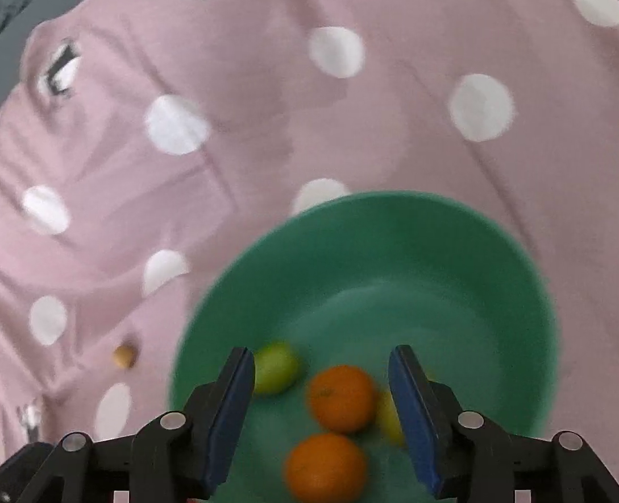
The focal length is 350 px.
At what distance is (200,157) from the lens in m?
0.361

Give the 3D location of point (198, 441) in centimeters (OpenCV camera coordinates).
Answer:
(-2.7, 4.5, 7.3)

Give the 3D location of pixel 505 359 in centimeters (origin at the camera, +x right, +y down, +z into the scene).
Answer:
(10.7, 5.8, 16.3)

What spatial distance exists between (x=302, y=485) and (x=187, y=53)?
1.254 ft

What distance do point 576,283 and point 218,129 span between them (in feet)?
1.205

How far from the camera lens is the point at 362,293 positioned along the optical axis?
0.252 meters

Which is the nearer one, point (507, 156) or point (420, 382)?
point (420, 382)

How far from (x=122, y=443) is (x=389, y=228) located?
0.637 feet

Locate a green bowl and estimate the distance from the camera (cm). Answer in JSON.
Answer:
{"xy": [383, 206], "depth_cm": 21.8}

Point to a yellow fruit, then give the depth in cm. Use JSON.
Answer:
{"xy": [387, 420], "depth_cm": 17.1}

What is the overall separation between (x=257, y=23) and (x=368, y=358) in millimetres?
342

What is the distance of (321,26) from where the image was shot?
0.346 meters

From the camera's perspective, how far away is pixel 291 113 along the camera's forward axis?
37.2 centimetres

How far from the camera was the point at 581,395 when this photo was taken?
0.157m

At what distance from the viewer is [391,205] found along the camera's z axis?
0.701 ft

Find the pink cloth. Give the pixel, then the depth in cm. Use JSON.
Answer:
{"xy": [269, 112], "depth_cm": 36.4}

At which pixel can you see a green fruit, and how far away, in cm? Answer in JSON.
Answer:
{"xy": [277, 367], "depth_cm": 22.4}

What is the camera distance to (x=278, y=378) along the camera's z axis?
0.221 meters

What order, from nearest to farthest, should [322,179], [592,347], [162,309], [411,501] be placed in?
[411,501], [592,347], [162,309], [322,179]

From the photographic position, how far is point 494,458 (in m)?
0.059

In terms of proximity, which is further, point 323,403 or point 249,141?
point 249,141
